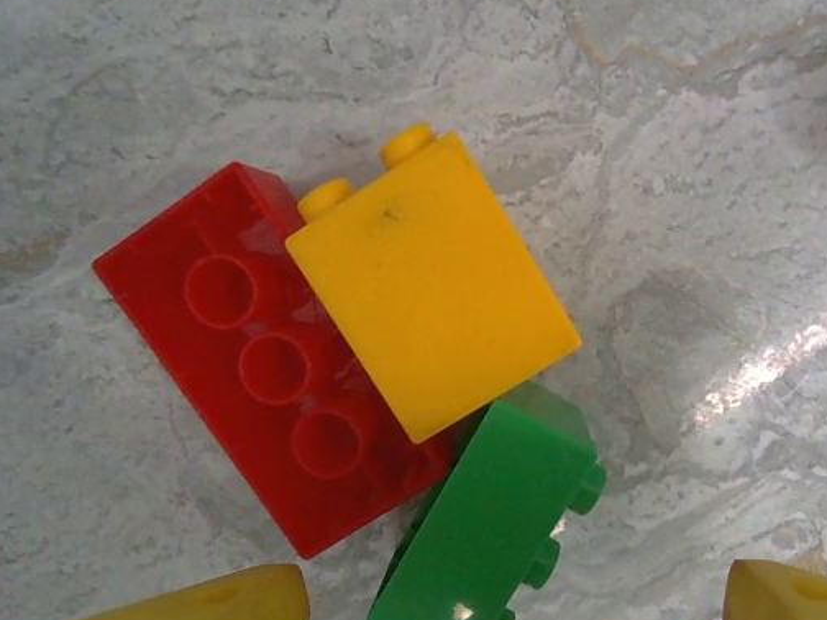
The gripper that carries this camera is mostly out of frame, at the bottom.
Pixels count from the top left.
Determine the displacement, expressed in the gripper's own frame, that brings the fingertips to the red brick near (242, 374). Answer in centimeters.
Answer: Left: 4.7 cm, up: 2.0 cm, forward: 3.1 cm
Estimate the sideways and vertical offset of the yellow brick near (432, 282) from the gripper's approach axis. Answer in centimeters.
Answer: Left: 1.3 cm, up: 3.9 cm
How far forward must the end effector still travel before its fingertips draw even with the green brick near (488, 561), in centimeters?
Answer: 1.3 cm
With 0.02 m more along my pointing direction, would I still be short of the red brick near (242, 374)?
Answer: Yes
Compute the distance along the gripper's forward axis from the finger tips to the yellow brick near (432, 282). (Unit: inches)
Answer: 1.0 in
